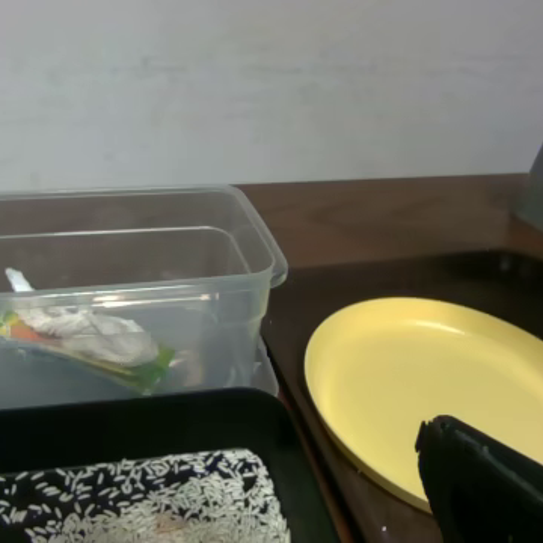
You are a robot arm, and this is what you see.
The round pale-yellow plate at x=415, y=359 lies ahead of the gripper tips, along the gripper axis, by 0.216 metres.
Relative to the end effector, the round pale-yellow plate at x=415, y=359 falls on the right.
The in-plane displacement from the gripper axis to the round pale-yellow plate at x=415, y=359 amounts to 0.152 metres to the right and 0.137 metres down.
